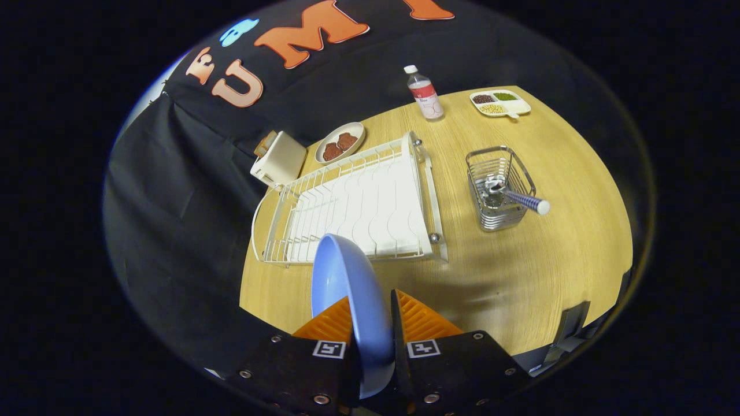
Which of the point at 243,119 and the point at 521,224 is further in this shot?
the point at 243,119

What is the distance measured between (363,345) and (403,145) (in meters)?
0.26

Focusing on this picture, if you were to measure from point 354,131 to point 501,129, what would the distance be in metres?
0.43

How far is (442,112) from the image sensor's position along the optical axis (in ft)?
1.27

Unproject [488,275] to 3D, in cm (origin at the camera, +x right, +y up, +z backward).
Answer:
(16.4, -9.9, -22.6)

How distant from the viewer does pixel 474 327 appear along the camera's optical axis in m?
0.20

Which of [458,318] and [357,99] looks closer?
[458,318]

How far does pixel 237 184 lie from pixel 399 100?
2.944 feet

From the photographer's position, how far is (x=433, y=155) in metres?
0.37

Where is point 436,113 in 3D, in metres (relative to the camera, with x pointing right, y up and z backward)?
(0.150, 0.286, -0.382)

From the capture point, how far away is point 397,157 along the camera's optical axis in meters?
0.40

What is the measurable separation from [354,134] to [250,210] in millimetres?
760

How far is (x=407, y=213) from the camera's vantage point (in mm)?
333

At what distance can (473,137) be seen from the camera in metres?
0.34

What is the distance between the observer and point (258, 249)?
1.834 ft

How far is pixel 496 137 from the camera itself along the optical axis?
0.31 m

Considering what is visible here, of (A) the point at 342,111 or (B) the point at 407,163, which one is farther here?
(A) the point at 342,111
